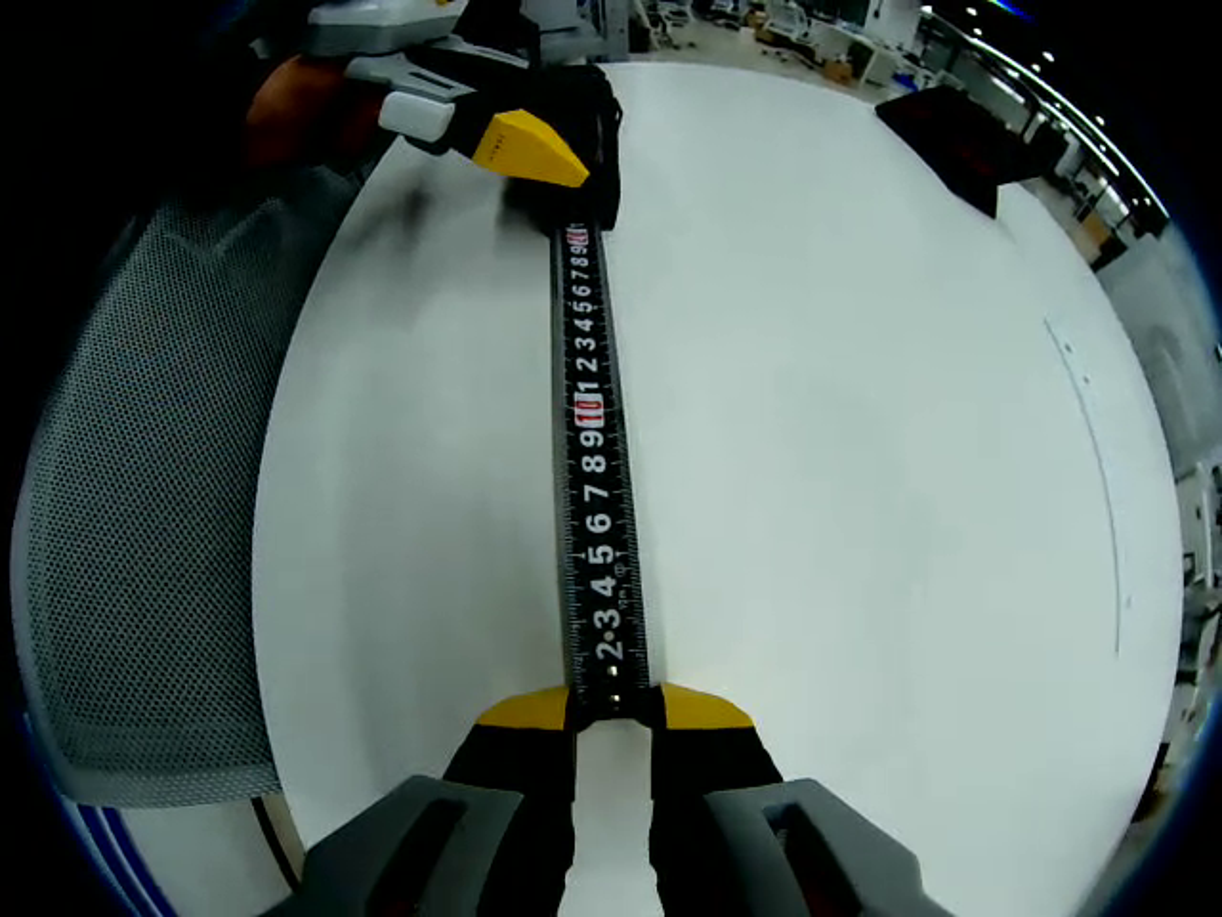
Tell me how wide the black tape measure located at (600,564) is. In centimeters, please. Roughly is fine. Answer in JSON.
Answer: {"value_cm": 2}
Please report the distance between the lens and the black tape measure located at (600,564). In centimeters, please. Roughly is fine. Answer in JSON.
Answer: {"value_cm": 12}
